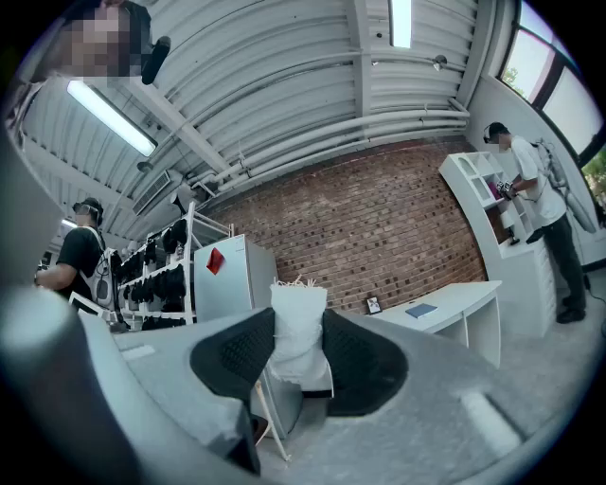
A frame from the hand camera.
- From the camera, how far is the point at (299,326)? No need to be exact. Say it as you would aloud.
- nine centimetres
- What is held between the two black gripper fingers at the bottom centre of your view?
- It is a piece of white cloth with a frayed edge.
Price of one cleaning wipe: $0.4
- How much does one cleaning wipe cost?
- $0.4
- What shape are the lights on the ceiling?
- They are long, narrow rectangles.
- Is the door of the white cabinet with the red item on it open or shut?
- It's shut.
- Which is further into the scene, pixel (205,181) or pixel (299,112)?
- pixel (205,181)
